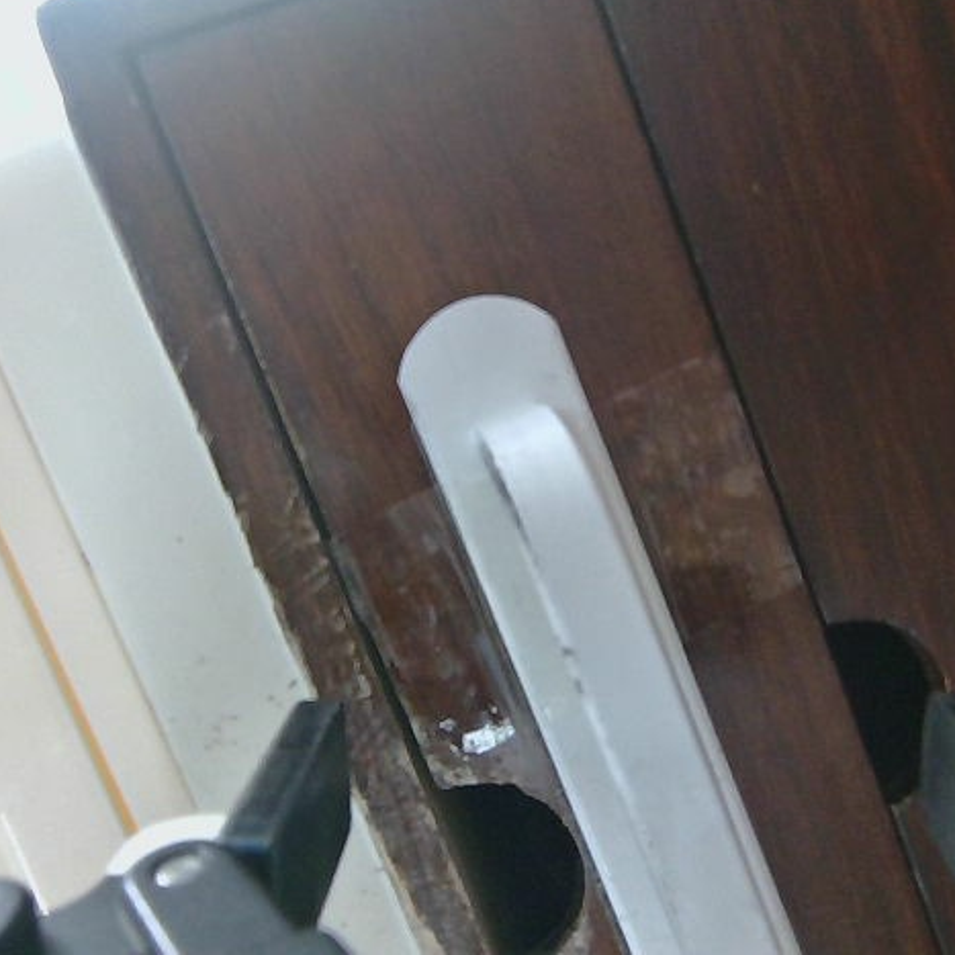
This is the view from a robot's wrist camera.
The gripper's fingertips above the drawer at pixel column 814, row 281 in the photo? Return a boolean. false
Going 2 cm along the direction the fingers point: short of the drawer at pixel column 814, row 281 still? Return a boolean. true
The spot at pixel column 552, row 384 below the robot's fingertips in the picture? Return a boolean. false
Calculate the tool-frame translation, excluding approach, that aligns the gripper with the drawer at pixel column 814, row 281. right by 3 cm, up by 7 cm
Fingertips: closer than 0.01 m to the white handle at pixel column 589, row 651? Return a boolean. false
